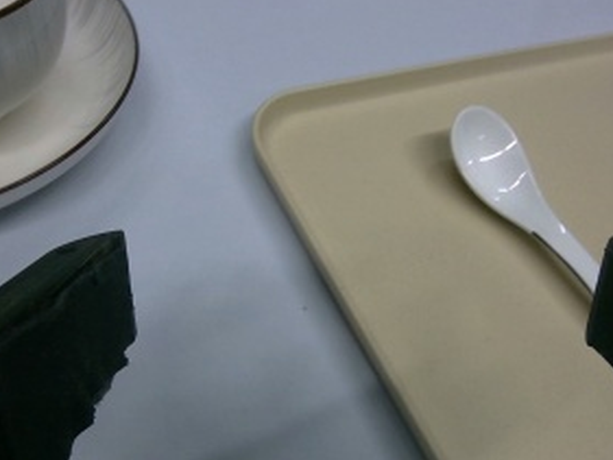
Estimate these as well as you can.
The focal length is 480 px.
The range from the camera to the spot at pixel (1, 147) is 0.184 meters.
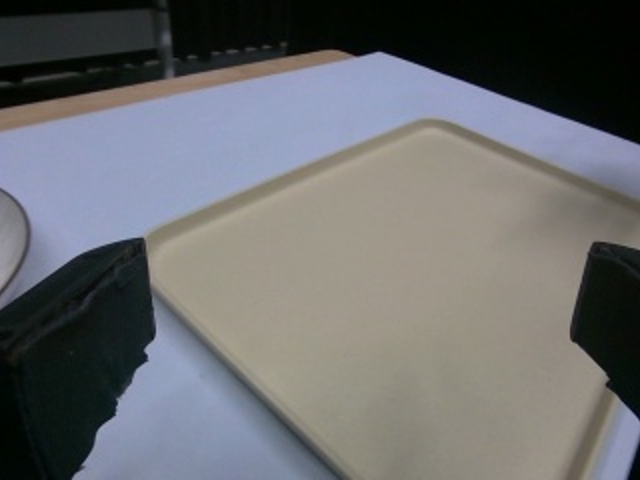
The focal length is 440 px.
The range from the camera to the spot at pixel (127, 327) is 0.079 meters.
